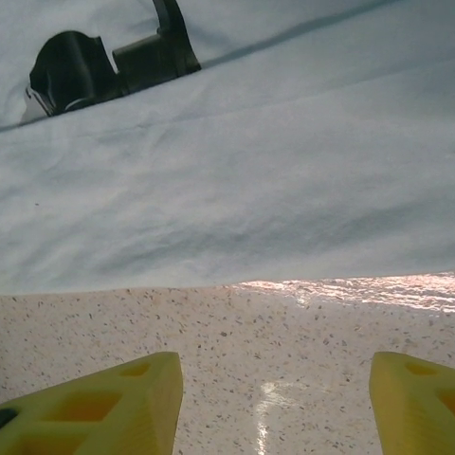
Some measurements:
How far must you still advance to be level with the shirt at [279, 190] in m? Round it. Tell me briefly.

Looks like 0.10m.

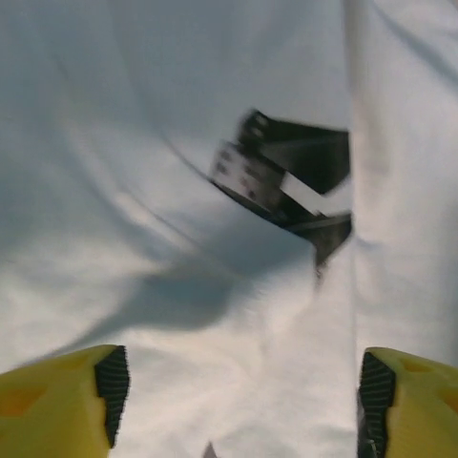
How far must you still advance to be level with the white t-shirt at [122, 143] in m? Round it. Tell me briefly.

Looks like 0.06m.

